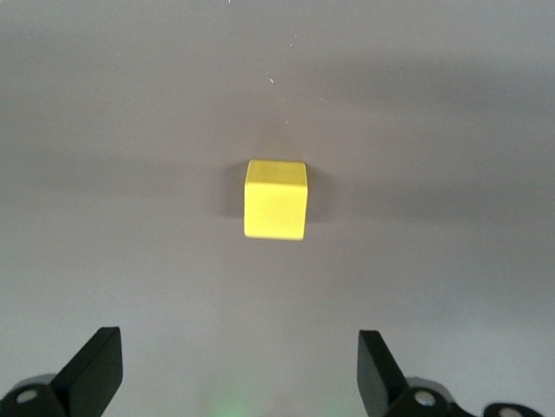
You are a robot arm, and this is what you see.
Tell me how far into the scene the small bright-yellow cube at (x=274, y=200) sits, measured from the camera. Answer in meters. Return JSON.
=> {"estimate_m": 0.312}
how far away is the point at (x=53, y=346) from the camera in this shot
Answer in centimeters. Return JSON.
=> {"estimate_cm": 47.7}
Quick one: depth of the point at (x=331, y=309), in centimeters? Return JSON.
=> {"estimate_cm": 43.5}
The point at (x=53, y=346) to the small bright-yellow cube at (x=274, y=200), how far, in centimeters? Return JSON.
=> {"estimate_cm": 35.5}
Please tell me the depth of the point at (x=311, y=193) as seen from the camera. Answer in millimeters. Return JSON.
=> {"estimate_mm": 366}
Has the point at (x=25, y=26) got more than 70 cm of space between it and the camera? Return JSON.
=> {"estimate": false}
